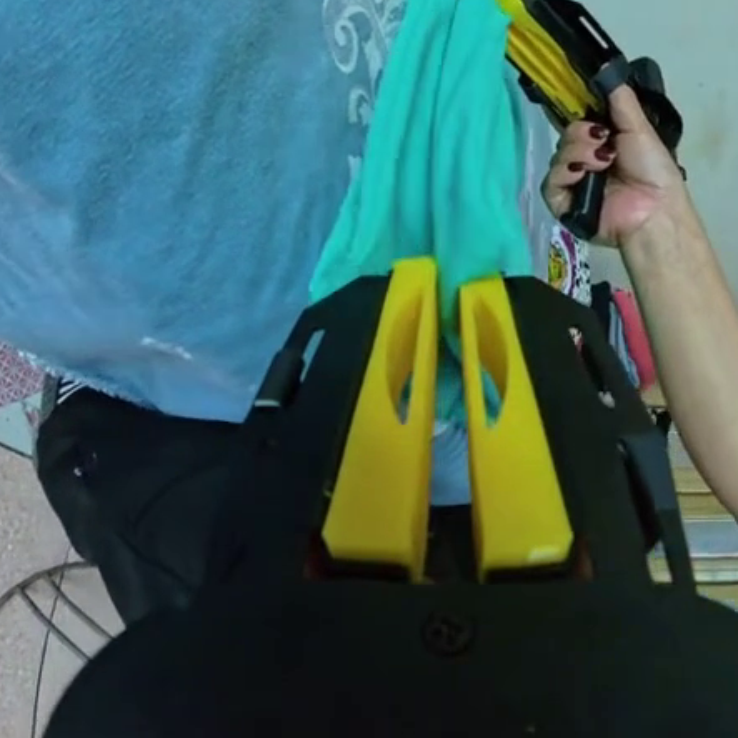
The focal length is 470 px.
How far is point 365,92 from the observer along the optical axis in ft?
0.813

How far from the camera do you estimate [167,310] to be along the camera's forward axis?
0.615 feet

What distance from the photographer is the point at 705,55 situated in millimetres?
859

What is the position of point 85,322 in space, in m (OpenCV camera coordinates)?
(-0.139, -0.017, 0.209)

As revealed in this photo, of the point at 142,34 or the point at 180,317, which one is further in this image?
the point at 180,317

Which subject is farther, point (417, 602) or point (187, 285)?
point (187, 285)

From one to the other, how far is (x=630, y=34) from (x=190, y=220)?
1.338 m

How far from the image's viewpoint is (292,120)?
0.183 metres

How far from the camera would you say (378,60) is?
0.844 feet

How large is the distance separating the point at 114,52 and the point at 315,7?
126 millimetres

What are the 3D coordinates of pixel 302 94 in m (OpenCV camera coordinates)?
(-0.034, -0.121, 0.187)

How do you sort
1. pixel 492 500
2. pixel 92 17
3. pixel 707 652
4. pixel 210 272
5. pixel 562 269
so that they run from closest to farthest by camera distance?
pixel 707 652
pixel 492 500
pixel 92 17
pixel 210 272
pixel 562 269

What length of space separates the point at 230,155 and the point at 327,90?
82 millimetres

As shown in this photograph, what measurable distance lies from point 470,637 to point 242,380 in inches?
8.40

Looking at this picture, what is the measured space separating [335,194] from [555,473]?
0.189 m

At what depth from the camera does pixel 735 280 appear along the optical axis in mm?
1642

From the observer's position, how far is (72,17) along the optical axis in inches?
3.64

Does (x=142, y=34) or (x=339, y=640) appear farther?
(x=142, y=34)

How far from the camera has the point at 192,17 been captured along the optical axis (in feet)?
0.400

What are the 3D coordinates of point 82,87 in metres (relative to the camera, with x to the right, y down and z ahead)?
(-0.088, -0.076, 0.108)

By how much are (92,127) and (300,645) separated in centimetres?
14.4

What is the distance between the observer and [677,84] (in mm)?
975

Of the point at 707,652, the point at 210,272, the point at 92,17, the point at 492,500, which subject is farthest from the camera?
the point at 210,272
